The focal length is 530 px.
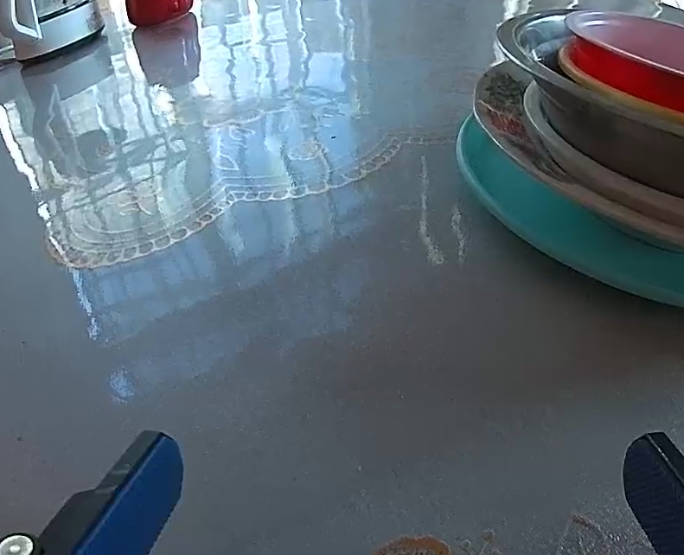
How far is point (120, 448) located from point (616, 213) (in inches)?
7.14

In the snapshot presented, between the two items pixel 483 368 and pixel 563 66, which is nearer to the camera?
pixel 483 368

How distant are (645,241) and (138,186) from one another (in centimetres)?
24.7

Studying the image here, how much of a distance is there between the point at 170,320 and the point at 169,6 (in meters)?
0.547

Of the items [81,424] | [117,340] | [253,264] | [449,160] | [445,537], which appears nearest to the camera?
[445,537]

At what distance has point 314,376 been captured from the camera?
0.543 ft

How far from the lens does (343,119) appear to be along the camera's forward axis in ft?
0.995

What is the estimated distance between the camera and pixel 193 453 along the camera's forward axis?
148mm

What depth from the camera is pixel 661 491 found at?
0.082 metres

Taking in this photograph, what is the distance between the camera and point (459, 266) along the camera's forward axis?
0.649 ft

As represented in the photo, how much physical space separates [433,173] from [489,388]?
0.412 feet

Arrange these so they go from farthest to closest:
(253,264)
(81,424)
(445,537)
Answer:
(253,264) > (81,424) > (445,537)

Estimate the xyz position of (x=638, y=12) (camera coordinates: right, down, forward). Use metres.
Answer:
(0.350, -0.325, 0.511)

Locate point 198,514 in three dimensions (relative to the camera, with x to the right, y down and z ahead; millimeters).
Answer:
(-41, 65, 132)

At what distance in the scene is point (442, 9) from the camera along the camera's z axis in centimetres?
50.2

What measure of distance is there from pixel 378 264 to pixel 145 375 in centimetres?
9.6

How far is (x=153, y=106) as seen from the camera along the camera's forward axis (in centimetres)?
36.0

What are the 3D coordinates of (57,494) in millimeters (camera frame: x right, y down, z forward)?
(-90, 66, 138)

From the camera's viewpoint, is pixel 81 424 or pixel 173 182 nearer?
pixel 81 424

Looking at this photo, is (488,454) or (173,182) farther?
(173,182)

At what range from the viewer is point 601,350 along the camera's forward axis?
0.524 ft

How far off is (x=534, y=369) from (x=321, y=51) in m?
0.346

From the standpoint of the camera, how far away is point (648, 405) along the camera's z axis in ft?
0.459
